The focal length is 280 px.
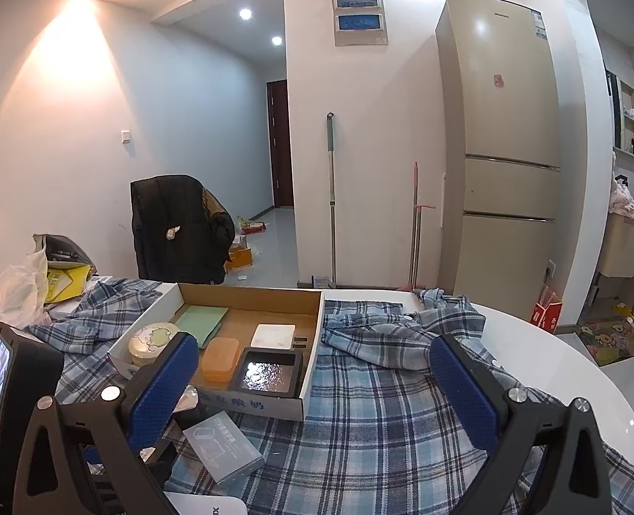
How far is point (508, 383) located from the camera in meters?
0.184

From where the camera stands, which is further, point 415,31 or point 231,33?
point 231,33

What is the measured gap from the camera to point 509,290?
1.126 m

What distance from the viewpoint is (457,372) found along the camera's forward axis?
7.9cm

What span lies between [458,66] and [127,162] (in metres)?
2.192

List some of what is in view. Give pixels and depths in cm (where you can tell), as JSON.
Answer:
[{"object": "tray", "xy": [268, 407], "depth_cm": 22.3}, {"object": "black jacket", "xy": [178, 234], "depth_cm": 139.8}, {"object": "round white table", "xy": [583, 382]}]

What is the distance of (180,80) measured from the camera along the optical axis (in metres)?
2.021

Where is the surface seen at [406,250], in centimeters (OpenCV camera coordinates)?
(56.2, -4.6, 167.3)

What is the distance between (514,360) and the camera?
268mm

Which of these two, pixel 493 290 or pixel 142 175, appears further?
pixel 142 175

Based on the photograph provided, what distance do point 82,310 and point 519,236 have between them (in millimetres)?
1523

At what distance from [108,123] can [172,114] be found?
0.772 metres

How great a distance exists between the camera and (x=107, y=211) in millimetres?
1525

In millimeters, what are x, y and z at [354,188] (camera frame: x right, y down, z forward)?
(229, -417, 1618)

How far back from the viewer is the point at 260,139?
12.695 feet

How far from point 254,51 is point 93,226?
3067 mm

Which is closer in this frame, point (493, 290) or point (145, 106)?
point (493, 290)

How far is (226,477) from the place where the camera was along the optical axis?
15.3 centimetres
